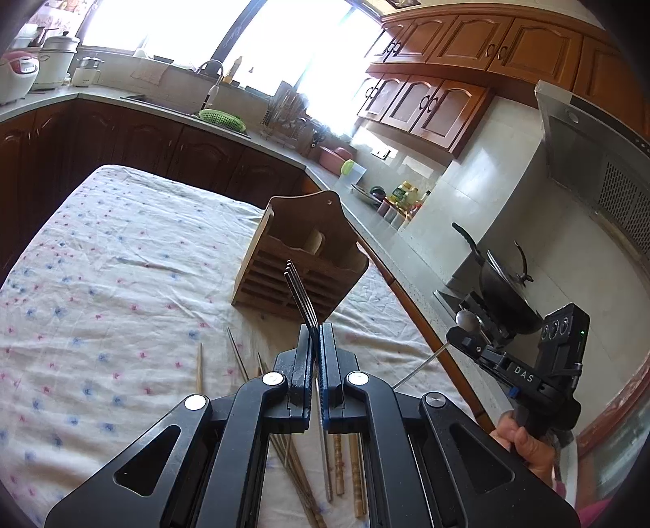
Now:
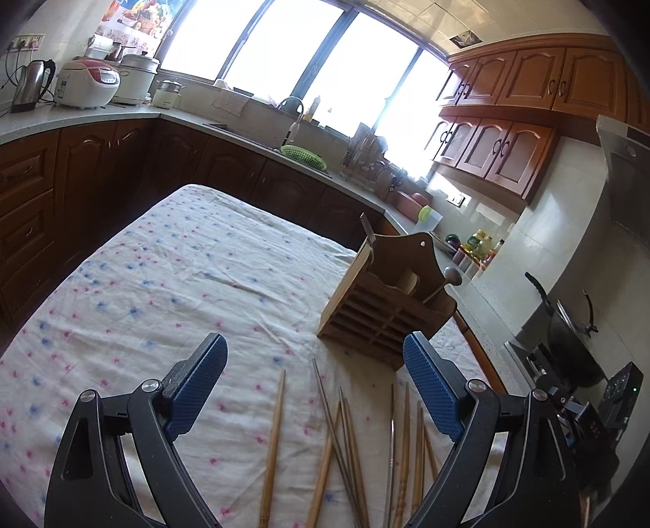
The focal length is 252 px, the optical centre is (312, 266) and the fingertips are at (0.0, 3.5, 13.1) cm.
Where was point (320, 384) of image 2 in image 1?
[236, 353]
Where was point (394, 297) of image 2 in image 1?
[300, 259]
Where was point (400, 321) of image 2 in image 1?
[310, 282]
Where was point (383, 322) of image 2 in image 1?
[293, 284]
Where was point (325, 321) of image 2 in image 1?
[236, 288]
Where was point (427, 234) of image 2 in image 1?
[334, 192]
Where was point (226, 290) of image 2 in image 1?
[139, 271]
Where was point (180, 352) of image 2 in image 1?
[103, 343]
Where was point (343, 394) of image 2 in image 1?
[261, 360]
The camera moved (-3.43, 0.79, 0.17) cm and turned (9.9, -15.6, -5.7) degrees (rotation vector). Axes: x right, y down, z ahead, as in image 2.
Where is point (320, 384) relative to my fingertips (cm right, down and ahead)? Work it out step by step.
Match in image 1: (236, 353)
Lens distortion: too large to triangulate
Depth: about 25.9 cm
Right of the camera: about 0.8 cm
Down from the camera: about 13.1 cm
From the fingertips = (right, down, depth) - fingertips = (0.8, 13.1, 25.9) - (0.0, 3.5, 13.1) = (0.8, 9.6, 12.8) cm
Would the fingertips close on that exact spot? no
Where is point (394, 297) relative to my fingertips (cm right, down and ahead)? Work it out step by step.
Match in image 1: (300, 259)
Lens distortion: too large to triangulate
Depth: about 29.3 cm
Right of the camera: about 10.0 cm
Down from the camera: about 3.7 cm
From the fingertips = (right, down, depth) - fingertips = (10.0, 3.7, 29.3) - (0.0, 3.5, 13.1) = (10.0, 0.2, 16.2) cm
Would the fingertips close on that exact spot? no
